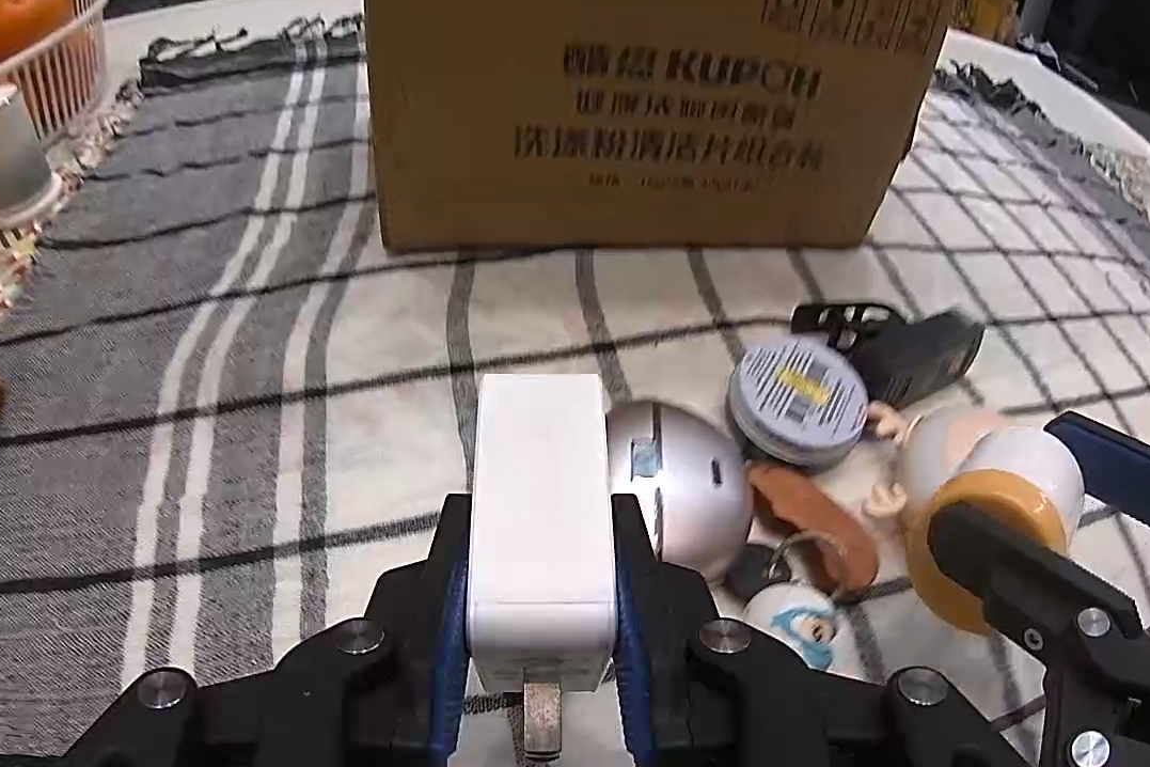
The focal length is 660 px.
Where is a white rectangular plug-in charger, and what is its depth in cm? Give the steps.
Pixel: (542, 510)
Endpoints: (469, 562), (614, 562)
Size in pixels = 614 - 469 = 145 px
True size ~ 2.2 cm
Depth = focal length * true size / size in pixels = 660 * 2.2 / 145 = 10.0 cm
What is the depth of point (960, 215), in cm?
34.2
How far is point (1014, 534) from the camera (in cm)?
10.2
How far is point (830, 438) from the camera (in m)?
0.20
